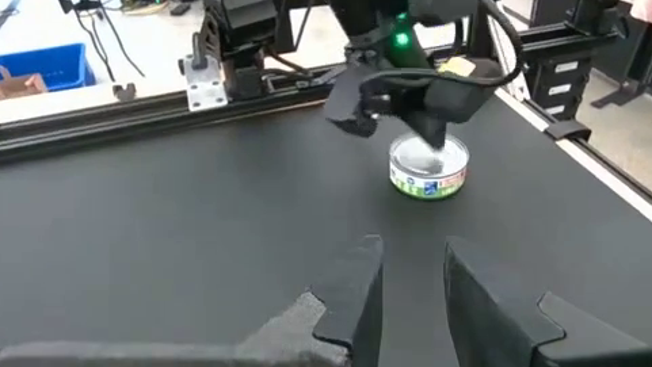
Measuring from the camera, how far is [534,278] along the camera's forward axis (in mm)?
372

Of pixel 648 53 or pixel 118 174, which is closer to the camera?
pixel 118 174

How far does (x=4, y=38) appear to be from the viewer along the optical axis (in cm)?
307.6

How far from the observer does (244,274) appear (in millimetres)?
406

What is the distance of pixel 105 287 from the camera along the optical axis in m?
0.41

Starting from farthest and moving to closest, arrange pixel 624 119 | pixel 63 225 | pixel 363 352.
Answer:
pixel 624 119 > pixel 63 225 > pixel 363 352

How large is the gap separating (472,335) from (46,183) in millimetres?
566

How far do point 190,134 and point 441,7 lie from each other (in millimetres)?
392

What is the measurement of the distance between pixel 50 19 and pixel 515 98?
3.64 m

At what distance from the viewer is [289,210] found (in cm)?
46.7

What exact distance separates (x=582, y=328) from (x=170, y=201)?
0.48 metres

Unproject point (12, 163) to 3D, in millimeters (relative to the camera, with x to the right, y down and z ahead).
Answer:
(-374, -24, 567)

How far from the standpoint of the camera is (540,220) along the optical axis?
0.43m

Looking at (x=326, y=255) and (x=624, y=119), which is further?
(x=624, y=119)

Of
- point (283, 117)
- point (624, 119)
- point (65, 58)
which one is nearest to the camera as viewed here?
point (283, 117)

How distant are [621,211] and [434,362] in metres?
0.27

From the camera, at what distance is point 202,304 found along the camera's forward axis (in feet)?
1.26

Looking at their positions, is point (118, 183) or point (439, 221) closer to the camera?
point (439, 221)

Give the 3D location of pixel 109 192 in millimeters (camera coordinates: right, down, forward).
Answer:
(-237, 11, 511)

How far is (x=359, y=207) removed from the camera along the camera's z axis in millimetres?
462

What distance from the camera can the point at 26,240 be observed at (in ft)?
1.52

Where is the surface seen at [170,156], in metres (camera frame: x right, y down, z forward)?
(-0.188, -0.033, 0.557)

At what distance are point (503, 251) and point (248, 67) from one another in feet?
1.32
